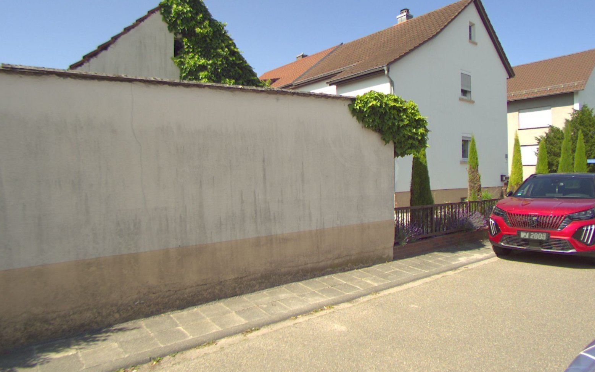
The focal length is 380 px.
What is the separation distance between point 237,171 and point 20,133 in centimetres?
225

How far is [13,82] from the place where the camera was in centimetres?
329

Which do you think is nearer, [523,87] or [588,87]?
[588,87]

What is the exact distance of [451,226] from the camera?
27.1 feet

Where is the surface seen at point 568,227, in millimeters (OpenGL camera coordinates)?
(4285, -632, -6156)

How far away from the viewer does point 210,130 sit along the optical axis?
4.51m

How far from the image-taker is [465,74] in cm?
1674

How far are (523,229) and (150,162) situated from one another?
6.10m

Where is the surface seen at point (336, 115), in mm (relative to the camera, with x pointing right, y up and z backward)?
(597, 1063, -5845)

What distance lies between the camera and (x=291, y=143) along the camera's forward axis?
527 cm

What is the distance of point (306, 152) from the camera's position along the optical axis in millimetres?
5459

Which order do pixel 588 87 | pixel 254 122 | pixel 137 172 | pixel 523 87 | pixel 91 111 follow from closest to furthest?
pixel 91 111 → pixel 137 172 → pixel 254 122 → pixel 588 87 → pixel 523 87

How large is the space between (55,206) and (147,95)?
1.40 m

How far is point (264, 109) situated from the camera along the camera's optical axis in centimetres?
501

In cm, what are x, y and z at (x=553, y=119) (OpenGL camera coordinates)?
(1890, 476, -2829)

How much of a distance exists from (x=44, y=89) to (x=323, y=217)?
3.76 meters

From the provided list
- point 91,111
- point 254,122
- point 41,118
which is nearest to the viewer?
point 41,118

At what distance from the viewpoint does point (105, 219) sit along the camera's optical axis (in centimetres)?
379

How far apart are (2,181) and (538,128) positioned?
33386mm

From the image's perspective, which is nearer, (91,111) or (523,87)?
(91,111)

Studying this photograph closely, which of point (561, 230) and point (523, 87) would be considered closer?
point (561, 230)

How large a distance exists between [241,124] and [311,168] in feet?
4.24

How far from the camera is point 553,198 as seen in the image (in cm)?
676
